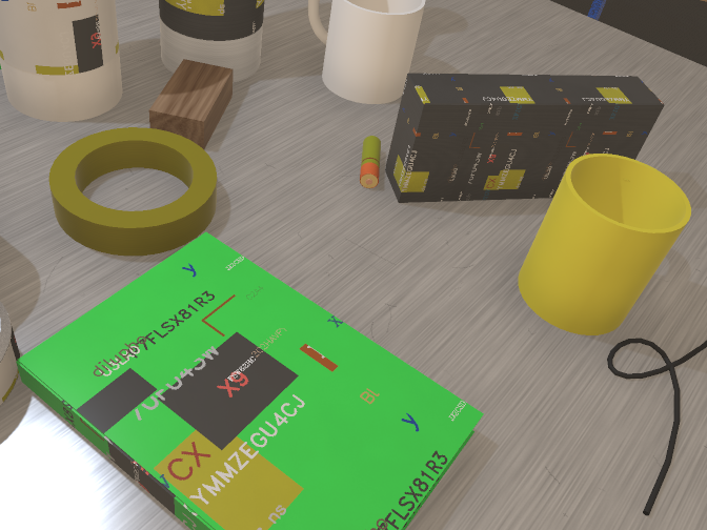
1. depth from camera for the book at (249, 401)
35.6 cm
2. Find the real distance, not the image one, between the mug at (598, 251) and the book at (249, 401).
21.4 cm
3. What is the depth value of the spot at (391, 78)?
60.0 cm
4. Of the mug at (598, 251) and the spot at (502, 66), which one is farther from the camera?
The spot at (502, 66)
